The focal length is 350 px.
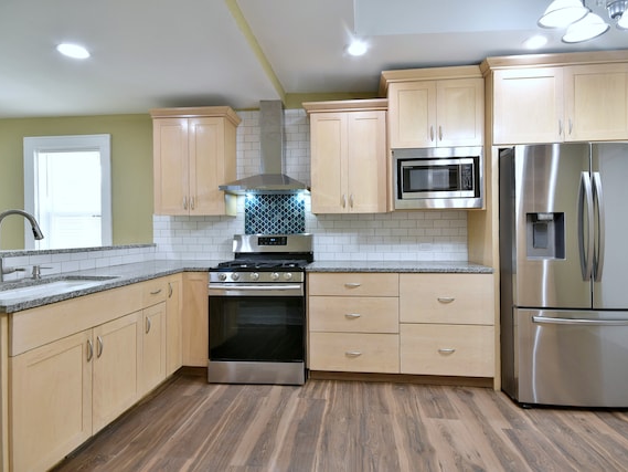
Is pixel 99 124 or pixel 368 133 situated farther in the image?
pixel 99 124

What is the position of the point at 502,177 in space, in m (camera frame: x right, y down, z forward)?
(1.40, -0.43, 2.53)

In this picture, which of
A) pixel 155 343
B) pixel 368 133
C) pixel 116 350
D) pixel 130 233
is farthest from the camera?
pixel 130 233

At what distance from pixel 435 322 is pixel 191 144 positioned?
8.53ft

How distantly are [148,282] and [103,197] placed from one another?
1.89 metres

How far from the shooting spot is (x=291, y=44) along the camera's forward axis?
2532 millimetres

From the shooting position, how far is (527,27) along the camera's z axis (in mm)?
2282

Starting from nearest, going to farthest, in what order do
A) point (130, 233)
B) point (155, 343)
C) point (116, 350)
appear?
point (116, 350) < point (155, 343) < point (130, 233)

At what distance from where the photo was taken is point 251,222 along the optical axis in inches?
136

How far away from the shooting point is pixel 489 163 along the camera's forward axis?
263 cm

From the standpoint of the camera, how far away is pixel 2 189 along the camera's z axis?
388 centimetres

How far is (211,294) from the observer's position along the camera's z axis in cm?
278

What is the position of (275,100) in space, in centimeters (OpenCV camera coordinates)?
(-36, -127, 325)

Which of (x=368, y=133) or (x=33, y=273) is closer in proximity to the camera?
(x=33, y=273)

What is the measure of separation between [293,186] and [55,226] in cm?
275

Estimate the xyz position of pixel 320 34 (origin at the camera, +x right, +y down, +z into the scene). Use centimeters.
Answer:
(5, -139, 240)

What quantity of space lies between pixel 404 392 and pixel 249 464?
1.26 meters

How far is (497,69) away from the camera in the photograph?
255 centimetres

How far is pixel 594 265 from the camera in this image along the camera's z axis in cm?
223

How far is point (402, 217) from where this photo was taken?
3.26 meters

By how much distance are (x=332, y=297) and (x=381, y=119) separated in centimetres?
156

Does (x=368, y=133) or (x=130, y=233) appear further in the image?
(x=130, y=233)

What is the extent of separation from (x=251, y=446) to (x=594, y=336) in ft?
7.49
